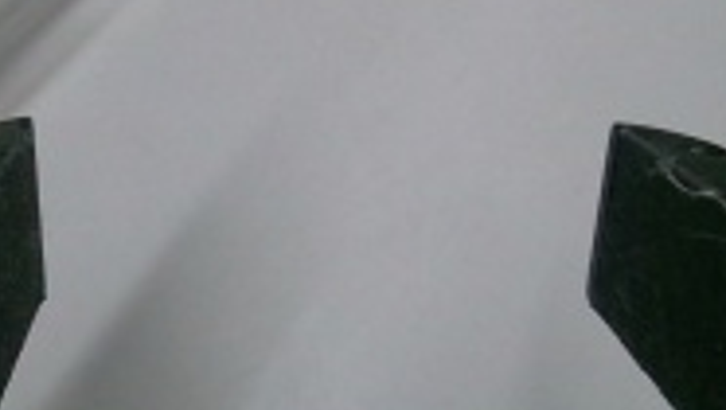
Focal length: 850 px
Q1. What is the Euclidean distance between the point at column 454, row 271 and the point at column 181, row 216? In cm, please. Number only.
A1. 5.4

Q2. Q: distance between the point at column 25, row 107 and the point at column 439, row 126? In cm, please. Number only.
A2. 8.5

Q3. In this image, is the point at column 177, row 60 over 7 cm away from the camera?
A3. yes

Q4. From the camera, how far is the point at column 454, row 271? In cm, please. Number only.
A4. 17.0

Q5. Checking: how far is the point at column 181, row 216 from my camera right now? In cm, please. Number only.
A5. 15.5

